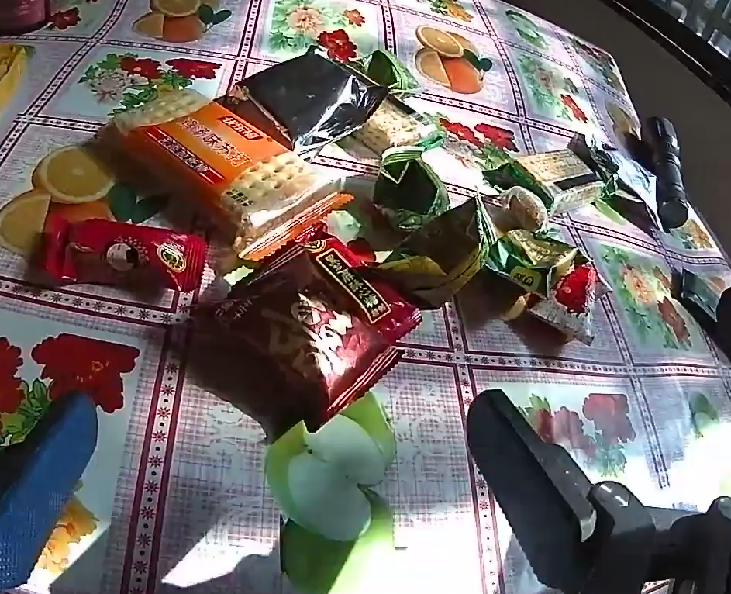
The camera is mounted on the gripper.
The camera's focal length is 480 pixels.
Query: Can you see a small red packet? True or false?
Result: True.
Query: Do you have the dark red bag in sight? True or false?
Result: True.
